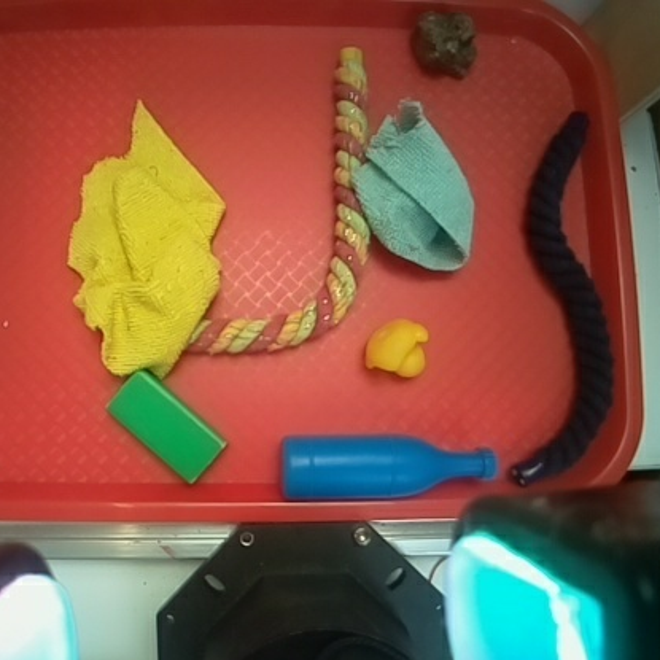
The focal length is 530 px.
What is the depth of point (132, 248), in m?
0.280
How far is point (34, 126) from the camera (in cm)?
29.1
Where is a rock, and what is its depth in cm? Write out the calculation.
Position in the image: (442, 42)
Opposite edges: (412, 42), (474, 47)
Span in pixels = sqrt((474 - 412)**2 + (47 - 42)**2) = 62 px
True span ~ 3.5 cm
Depth = focal length * true span / span in pixels = 530 * 3.5 / 62 = 29.9 cm
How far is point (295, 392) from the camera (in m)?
0.288
